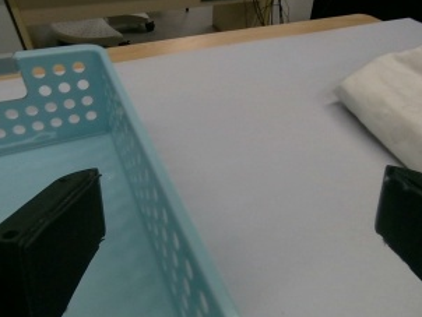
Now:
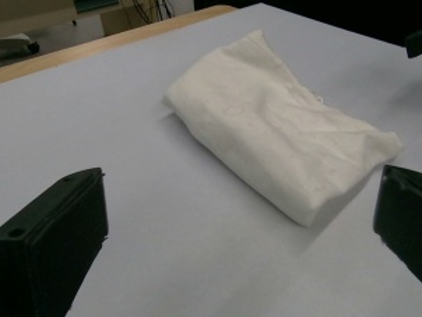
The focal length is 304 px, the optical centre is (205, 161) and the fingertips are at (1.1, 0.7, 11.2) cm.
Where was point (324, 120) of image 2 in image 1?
out of view
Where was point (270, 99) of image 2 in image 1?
out of view
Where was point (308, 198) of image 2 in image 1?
out of view
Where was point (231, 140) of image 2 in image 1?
[408, 132]
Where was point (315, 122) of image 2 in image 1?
out of view
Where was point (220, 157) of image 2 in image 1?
[387, 145]
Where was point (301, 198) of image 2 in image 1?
out of view
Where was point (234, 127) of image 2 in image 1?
[413, 122]
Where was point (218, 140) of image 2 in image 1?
[393, 130]
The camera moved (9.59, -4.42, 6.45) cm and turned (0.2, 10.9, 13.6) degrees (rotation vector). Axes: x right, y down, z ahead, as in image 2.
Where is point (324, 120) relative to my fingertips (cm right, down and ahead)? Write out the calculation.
Match in image 1: out of view, so can't triangulate
Estimated depth: about 26.3 cm
Right of the camera = (x - centre x) * depth / focal length = (324 - 205) * 26.3 / 304 = 10.3 cm
Down from the camera = (y - centre y) * depth / focal length = (120 - 161) * 26.3 / 304 = -3.5 cm
Offset = (right, down, depth) - fingertips = (10.3, -3.5, 26.3) - (1.1, 0.7, 11.2) = (9.2, -4.2, 15.1) cm
Would closing now pinch that exact spot? no
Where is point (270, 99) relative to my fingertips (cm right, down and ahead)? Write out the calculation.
Match in image 1: out of view, so can't triangulate
Estimated depth: about 28.1 cm
Right of the camera = (x - centre x) * depth / focal length = (270 - 205) * 28.1 / 304 = 6.0 cm
Down from the camera = (y - centre y) * depth / focal length = (99 - 161) * 28.1 / 304 = -5.7 cm
Offset = (right, down, depth) - fingertips = (6.0, -5.7, 28.1) - (1.1, 0.7, 11.2) = (4.9, -6.4, 16.9) cm
Would closing now pinch that exact spot? no
